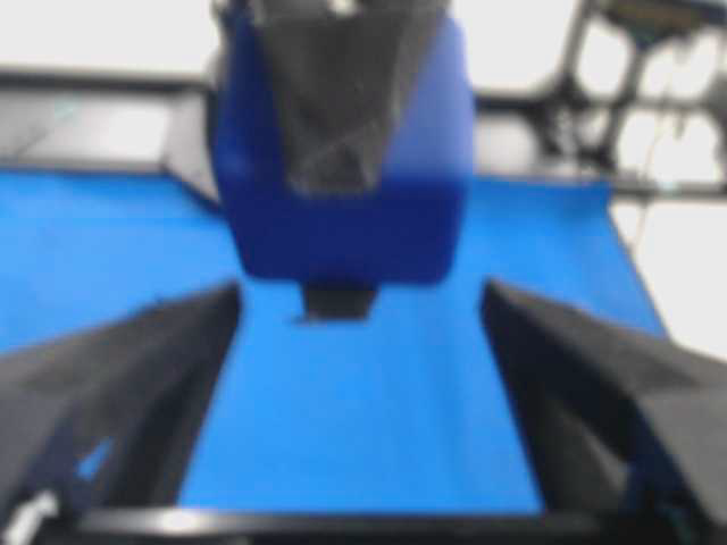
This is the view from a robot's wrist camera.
[request] checking depth order, point (x=30, y=429) or point (x=642, y=315) nearer the camera?
1. point (x=642, y=315)
2. point (x=30, y=429)
[reply] 2
[request] Between point (x=542, y=481) and point (x=620, y=290), what's closest to the camera?
1. point (x=620, y=290)
2. point (x=542, y=481)
[reply] 2
[request] what depth is point (x=598, y=269) at
1. 112.7 centimeters
2. 213.2 centimeters
3. 59.6 centimeters
4. 403.1 centimeters
[reply] 3
[request] Which of point (x=33, y=435) and point (x=593, y=461) is the camera farther from?
1. point (x=593, y=461)
2. point (x=33, y=435)
[reply] 1
[request] Point (x=620, y=290) from point (x=642, y=315), distance?
1. 2.9 centimeters
2. 4.8 centimeters
[reply] 1
[request] Can you measure point (x=593, y=461) to point (x=33, y=435)?
1. 9.1 centimeters
2. 40.9 centimeters
3. 4.3 centimeters
4. 19.3 centimeters
[reply] 1
[request] Estimate the real-world distance between point (x=598, y=269) and point (x=542, y=481).
1. 49.8 centimeters
2. 34.4 centimeters
3. 72.1 centimeters
4. 104.4 centimeters
[reply] 1
